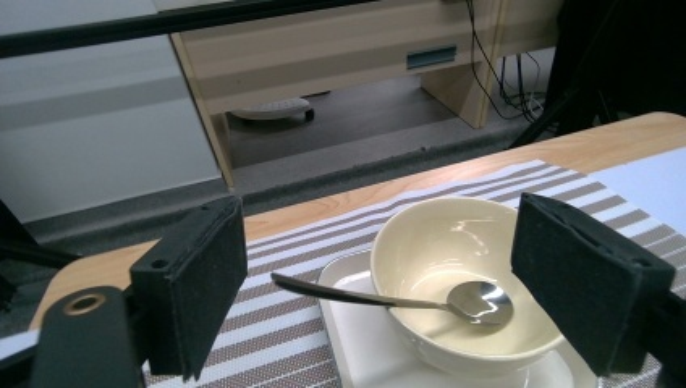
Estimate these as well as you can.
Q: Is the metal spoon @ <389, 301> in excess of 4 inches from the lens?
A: Yes.
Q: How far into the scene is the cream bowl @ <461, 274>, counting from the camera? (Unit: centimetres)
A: The cream bowl @ <461, 274> sits about 26.5 centimetres away.
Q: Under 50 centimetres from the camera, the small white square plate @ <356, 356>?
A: Yes.
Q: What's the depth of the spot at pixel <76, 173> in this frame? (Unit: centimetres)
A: About 121.8 centimetres from the camera.
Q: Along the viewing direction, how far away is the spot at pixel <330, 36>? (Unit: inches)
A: Approximately 47.5 inches.
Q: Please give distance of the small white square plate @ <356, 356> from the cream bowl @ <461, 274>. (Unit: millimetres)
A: It comes to 99 millimetres.
